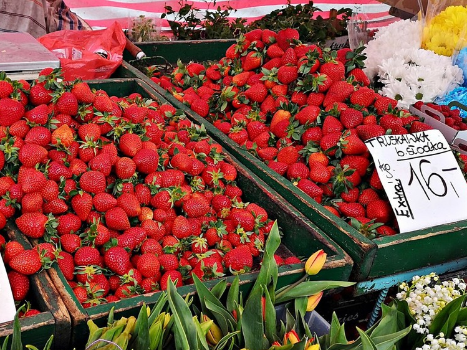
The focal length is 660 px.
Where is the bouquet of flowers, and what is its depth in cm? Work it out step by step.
Location: (409, 66)
Edges: (371, 40), (447, 91)
Span in the image = √((447 - 371)² + (91 - 40)²) = 92 px
True span ≈ 17.4 cm
Depth = focal length · true span / span in the image = 660 · 17.4 / 92 = 124.8 cm
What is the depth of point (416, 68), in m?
1.244
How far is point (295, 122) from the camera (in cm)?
113.5
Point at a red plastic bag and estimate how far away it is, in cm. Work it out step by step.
Location: (87, 52)
Edges: (38, 40), (122, 52)
Span in the image = √((122 - 38)² + (52 - 40)²) = 85 px
True span ≈ 19.0 cm
Depth = focal length · true span / span in the image = 660 · 19.0 / 85 = 147.5 cm
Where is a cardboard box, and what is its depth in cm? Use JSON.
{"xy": [442, 122], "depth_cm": 113.9}
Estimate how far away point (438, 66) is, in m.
1.254
